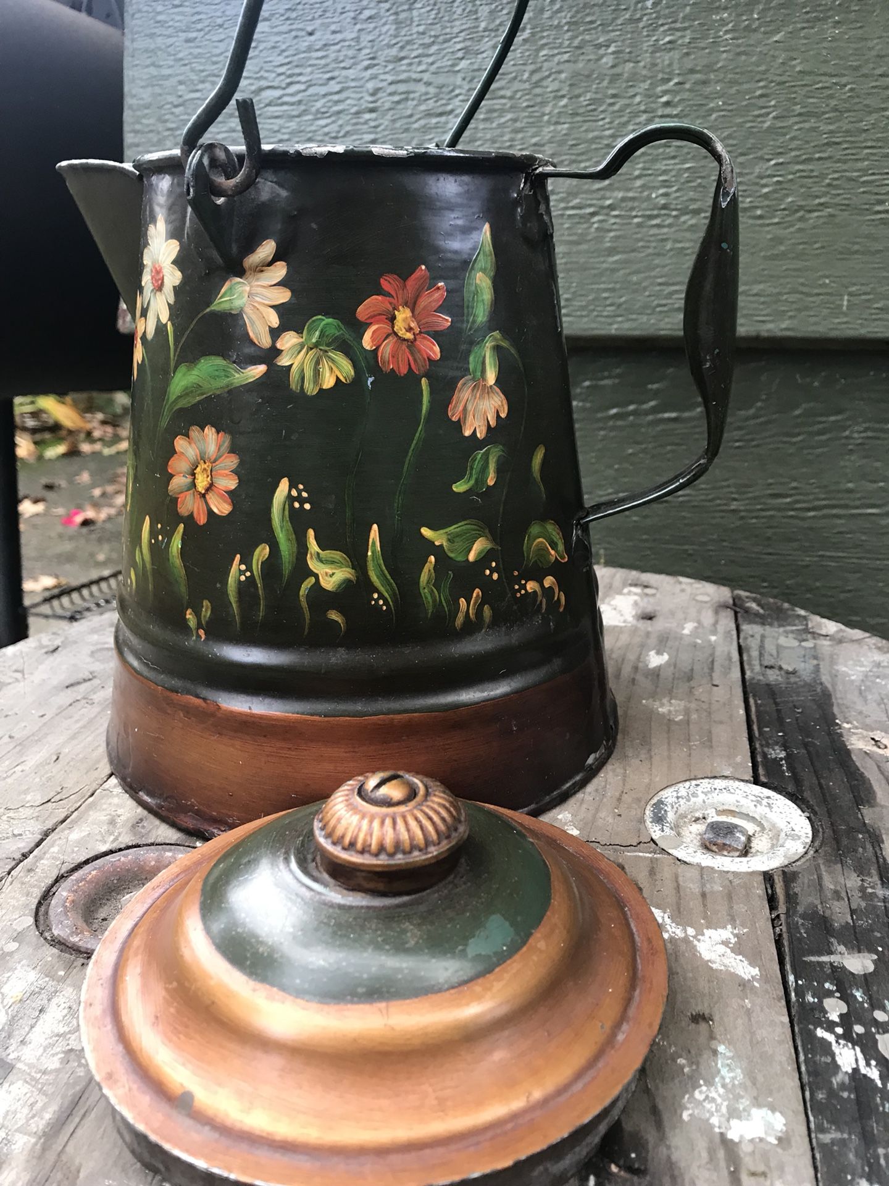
estimated depth of the rusty metal washer at pixel (x=100, y=894) (centimeters):
43.2
lens-to-copper base band distance (centimeters):
44.0
the kettle side handle at pixel (x=698, y=305) depth (from camera) (centimeters):
46.6
the point at (x=395, y=518) distance from lens (centimeters):
42.8
spatial distance the copper base band at pixel (x=328, y=750) to the rusty metal washer at pixel (x=100, y=894) (centimeters):
8.6
the point at (x=70, y=799) z-depth (centimeters):
48.2
range the point at (x=511, y=948) to the kettle side handle at pixel (x=698, y=305) (centimeters):
23.7
farther one between the point at (x=511, y=948) and the point at (x=261, y=556):
point at (x=261, y=556)
